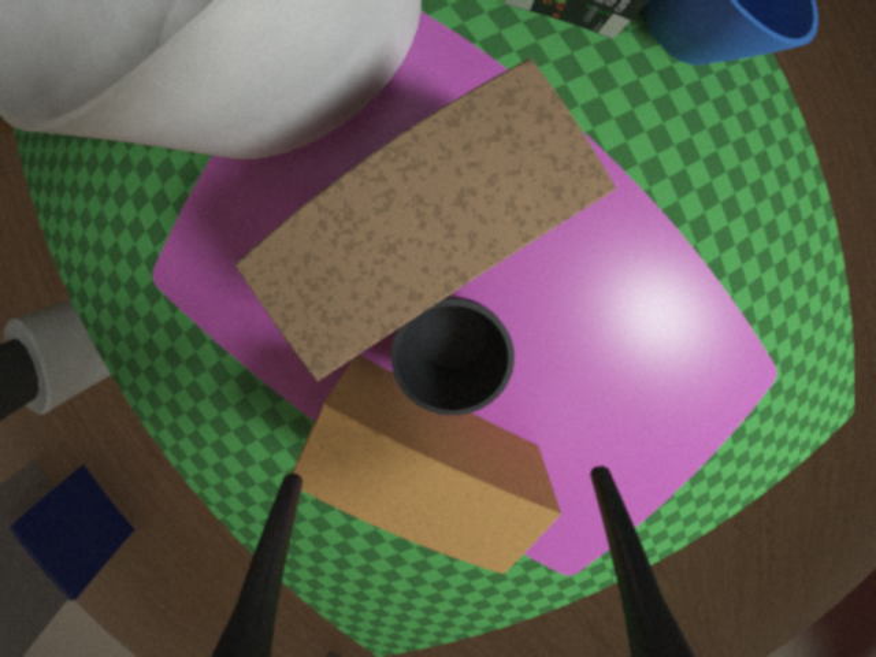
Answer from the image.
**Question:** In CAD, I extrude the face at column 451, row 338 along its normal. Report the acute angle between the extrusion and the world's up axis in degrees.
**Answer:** 0

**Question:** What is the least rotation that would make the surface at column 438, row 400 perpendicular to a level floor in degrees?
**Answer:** 7

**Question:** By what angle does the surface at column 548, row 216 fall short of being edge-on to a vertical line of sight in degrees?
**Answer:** 90

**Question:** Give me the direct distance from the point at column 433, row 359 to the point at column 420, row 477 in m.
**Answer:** 0.06

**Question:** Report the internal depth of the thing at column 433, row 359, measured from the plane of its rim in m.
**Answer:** 0.03

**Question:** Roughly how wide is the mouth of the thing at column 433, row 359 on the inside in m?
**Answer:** 0.05

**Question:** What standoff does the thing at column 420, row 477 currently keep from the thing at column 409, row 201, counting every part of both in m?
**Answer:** 0.02

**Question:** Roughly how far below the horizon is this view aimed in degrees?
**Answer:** 74

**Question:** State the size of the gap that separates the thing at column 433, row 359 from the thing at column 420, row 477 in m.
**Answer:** 0.01

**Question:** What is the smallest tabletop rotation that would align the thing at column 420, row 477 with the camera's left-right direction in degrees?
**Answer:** 29

